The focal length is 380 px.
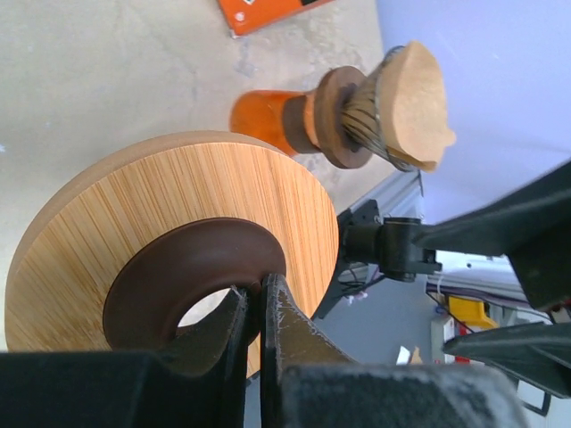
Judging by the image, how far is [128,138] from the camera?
0.356 meters

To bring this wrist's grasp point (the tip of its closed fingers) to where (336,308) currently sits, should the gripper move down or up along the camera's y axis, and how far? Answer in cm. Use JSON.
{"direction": "down", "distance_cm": 12.4}

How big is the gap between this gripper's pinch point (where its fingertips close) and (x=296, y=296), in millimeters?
20

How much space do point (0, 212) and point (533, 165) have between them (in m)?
0.759

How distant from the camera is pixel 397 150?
0.311 meters

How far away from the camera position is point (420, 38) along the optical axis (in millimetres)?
698

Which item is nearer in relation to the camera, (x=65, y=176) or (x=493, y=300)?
(x=65, y=176)

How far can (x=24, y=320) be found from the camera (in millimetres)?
110

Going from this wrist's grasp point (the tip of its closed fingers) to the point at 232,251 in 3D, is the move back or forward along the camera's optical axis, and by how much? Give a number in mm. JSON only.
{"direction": "back", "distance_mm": 23}

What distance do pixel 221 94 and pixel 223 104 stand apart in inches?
0.43

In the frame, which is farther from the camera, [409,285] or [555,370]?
[409,285]

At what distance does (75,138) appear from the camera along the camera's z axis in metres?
0.323

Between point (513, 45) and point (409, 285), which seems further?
point (409, 285)

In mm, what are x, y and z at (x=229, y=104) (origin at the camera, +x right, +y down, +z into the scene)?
(-64, -126, 443)

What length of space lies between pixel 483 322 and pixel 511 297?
151 mm

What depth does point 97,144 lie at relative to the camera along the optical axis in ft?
1.103

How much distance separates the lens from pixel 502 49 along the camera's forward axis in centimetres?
62.5

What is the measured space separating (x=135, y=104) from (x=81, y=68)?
0.172 ft

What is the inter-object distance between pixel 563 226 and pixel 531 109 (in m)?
0.519

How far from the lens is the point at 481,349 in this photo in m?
0.184

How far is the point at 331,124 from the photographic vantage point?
13.97 inches

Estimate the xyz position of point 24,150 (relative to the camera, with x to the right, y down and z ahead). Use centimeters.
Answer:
(-20.3, -5.0, 29.5)

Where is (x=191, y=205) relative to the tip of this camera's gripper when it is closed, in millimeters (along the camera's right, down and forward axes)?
(-21, -29, -30)

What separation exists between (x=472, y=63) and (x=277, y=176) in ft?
2.198

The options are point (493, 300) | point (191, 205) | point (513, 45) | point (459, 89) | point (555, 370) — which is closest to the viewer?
point (191, 205)

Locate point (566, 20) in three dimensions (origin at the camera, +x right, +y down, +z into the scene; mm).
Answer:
(411, -283, 560)

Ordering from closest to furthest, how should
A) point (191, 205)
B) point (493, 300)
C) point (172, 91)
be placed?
point (191, 205) → point (172, 91) → point (493, 300)
